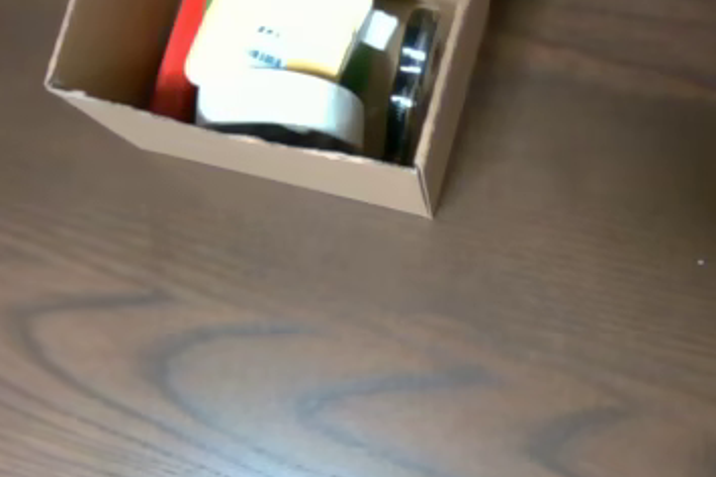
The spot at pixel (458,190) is 0.0 centimetres above the table.
